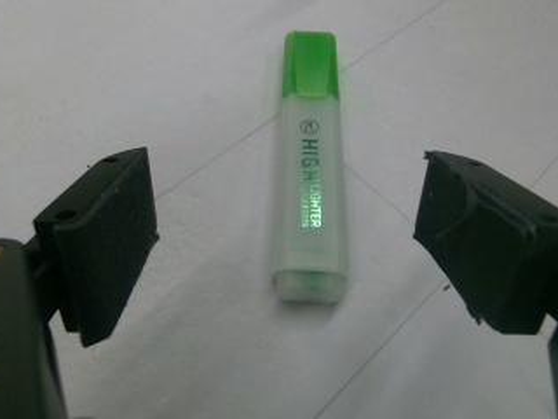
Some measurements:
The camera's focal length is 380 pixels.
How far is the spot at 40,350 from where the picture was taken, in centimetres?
5.3
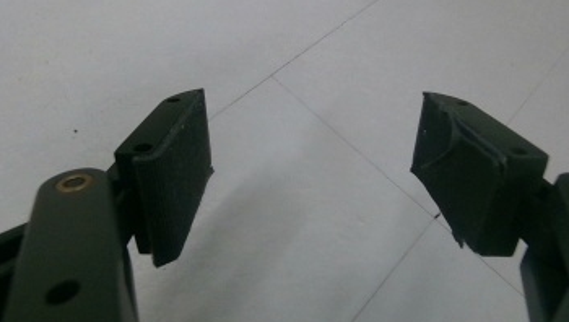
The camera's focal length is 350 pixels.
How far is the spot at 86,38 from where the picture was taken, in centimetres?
16.2
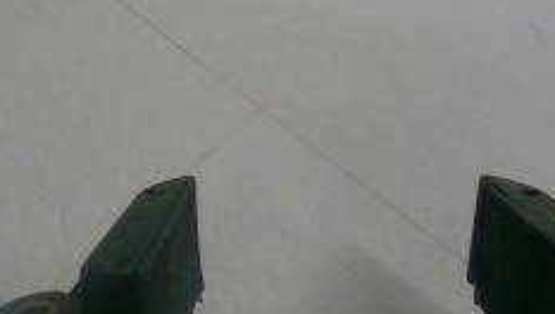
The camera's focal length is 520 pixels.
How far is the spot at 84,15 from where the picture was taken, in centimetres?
19.8
